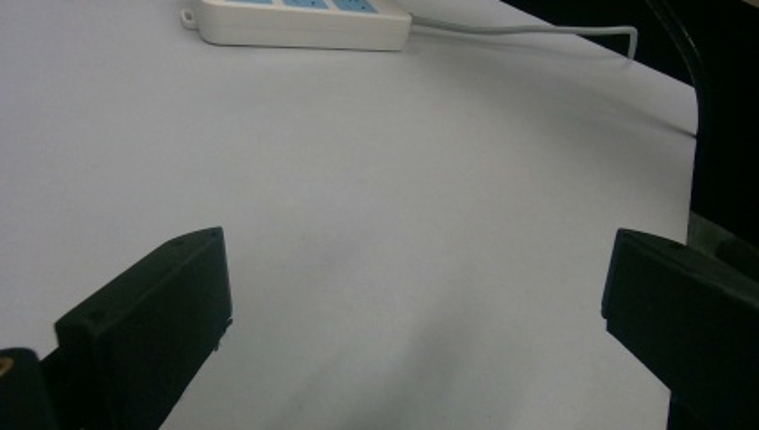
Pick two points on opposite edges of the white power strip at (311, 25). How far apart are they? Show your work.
Real size: about 17.1 cm
Edge pixels: (185, 25), (409, 25)
Apparent size = 409 - 185 = 224 px
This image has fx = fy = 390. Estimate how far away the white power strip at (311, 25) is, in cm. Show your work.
Distance from the camera = focal length * real size / apparent size = 390 * 17.1 / 224 = 29.8 cm
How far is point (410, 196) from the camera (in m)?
0.215
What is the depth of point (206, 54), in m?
0.261
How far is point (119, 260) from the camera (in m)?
0.149
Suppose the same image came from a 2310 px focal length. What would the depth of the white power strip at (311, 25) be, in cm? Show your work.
Distance from the camera = focal length * real size / apparent size = 2310 * 17.1 / 224 = 176.3 cm
